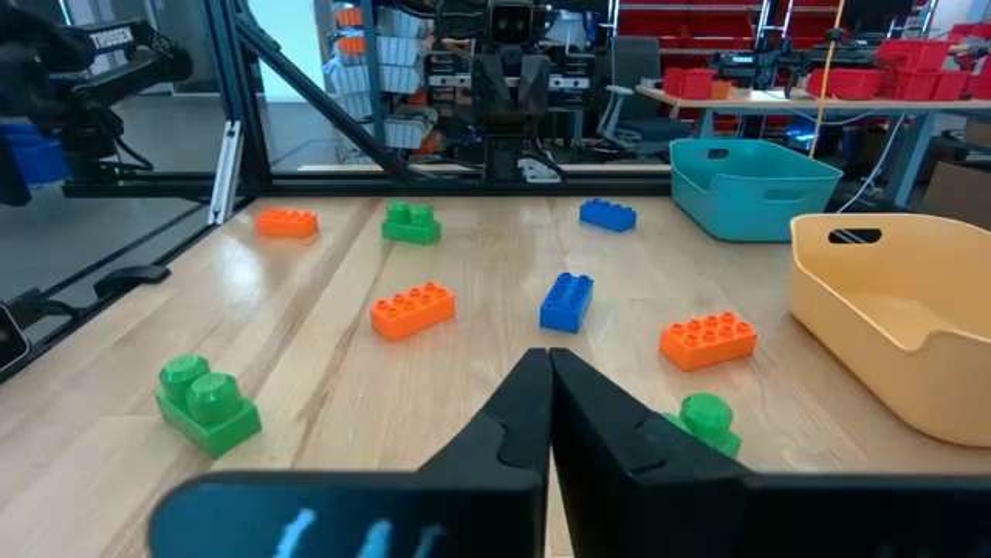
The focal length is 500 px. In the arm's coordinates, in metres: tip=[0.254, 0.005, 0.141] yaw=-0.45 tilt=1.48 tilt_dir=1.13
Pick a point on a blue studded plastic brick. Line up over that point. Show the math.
Blue studded plastic brick: at (569, 296)
Where the gripper would land: below the image
Offset right in the image ≈ 0.044 m
Offset up in the image ≈ 0.276 m
Image right, in the arm's axes = (cos(yaw), sin(yaw)) = (cos(-0.45), sin(-0.45)) = (0.900, -0.435)
Image up, in the arm's axes = (-sin(yaw), cos(yaw)) = (0.435, 0.900)
Move = offset right × image right + offset up × image up = 0.044 × (0.900, -0.435) + 0.276 × (0.435, 0.900) = (0.160, 0.229) m
Target = tip + move = (0.254, 0.005) + (0.160, 0.229) = (0.414, 0.234) m
Length of the move = √(0.160² + 0.229²) = 0.279 m
Lined up already (within 0.02 m)? 0.279 ≥ 0.02, so no
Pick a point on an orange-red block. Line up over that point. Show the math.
Orange-red block: at (714, 340)
Where the gripper would land: below the image
Offset right in the image ≈ 0.142 m
Offset up in the image ≈ 0.215 m
Image right, in the arm's axes = (cos(yaw), sin(yaw)) = (cos(-0.45), sin(-0.45)) = (0.900, -0.435)
Image up, in the arm's axes = (-sin(yaw), cos(yaw)) = (0.435, 0.900)
Move = offset right × image right + offset up × image up = 0.142 × (0.900, -0.435) + 0.215 × (0.435, 0.900) = (0.221, 0.132) m
Target = tip + move = (0.254, 0.005) + (0.221, 0.132) = (0.475, 0.137) m
Length of the move = √(0.221² + 0.132²) = 0.257 m
Lined up already (within 0.02 m)? 0.257 ≥ 0.02, so no
